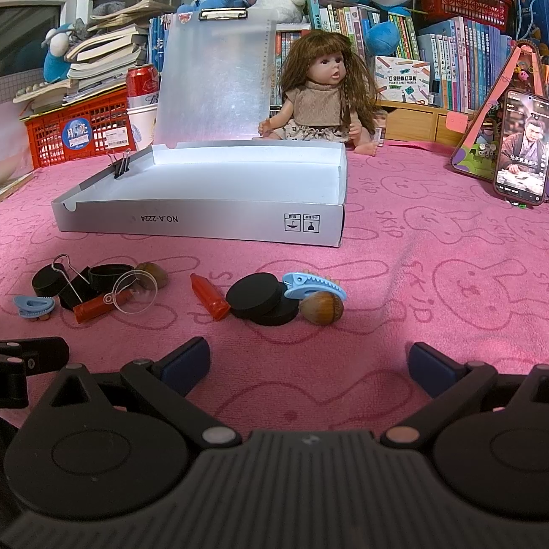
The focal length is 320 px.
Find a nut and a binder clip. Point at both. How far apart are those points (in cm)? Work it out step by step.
Nut: at (323, 308), depth ≈ 17.2 cm
Binder clip: at (122, 162), depth ≈ 35.6 cm
Offset in the image plane ≈ 31.2 cm
Depth offset = 35.6 - 17.2 = 18.4 cm
Distance = √(offset in the image plane² + depth offset²) = √(31.2² + 18.4²) = 36.2 cm
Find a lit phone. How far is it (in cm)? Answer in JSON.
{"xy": [522, 149], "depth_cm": 34.8}
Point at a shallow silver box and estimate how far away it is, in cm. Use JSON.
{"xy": [197, 223], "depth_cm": 24.4}
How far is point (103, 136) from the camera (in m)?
0.560
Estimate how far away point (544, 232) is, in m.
0.303
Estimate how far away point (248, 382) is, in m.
0.144
